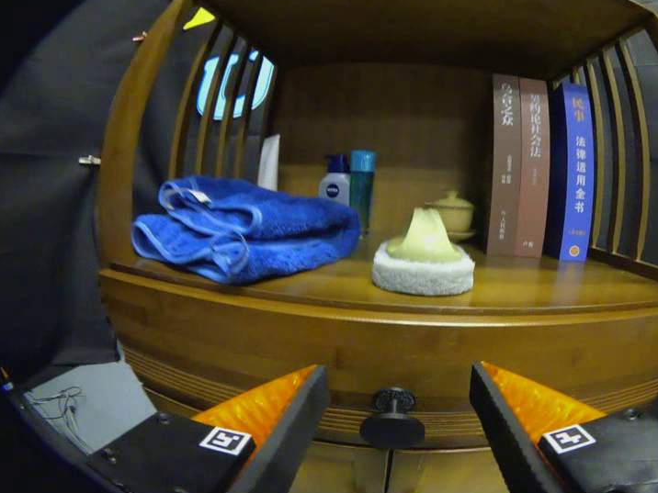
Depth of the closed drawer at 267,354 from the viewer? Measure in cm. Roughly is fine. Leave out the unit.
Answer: 17
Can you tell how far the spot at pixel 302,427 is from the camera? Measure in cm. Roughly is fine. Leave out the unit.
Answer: 10
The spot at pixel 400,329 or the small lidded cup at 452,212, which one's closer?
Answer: spot at pixel 400,329
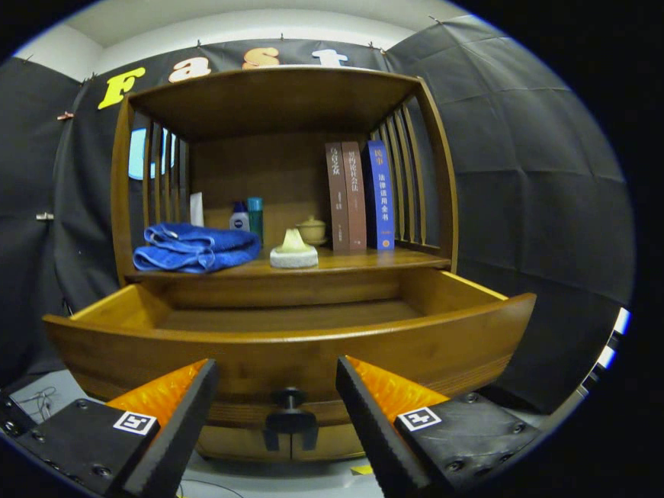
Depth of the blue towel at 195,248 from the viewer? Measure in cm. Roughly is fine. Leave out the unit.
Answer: 34
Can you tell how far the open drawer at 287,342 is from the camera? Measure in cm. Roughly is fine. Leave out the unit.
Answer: 16
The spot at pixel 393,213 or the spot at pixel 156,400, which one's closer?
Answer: spot at pixel 156,400
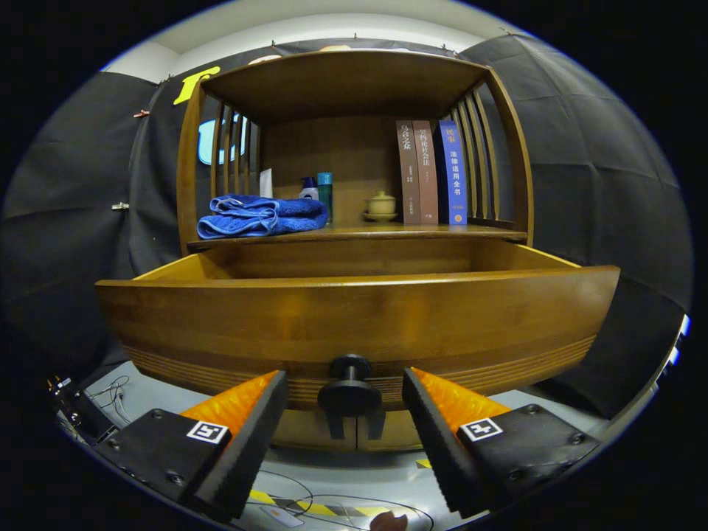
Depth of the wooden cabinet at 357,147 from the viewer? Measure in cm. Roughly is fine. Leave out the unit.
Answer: 59
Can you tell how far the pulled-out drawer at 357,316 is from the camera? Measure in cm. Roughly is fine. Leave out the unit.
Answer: 15
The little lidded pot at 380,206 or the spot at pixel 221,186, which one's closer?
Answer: spot at pixel 221,186
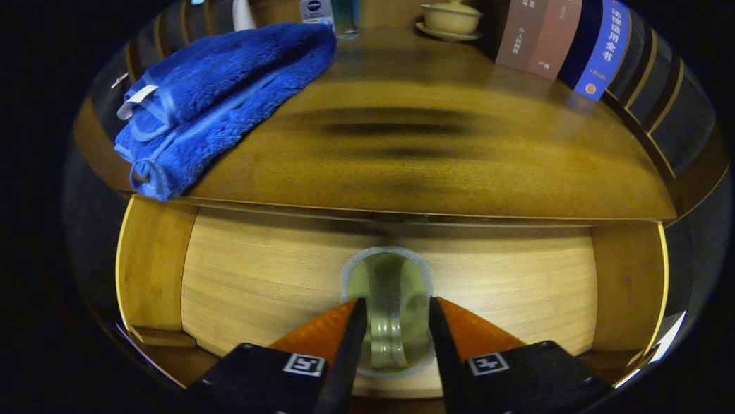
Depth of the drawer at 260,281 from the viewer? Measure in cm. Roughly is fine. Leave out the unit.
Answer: 18
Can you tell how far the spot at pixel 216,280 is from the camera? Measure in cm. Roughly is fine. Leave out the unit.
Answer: 18
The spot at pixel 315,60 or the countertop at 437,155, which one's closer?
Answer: countertop at 437,155
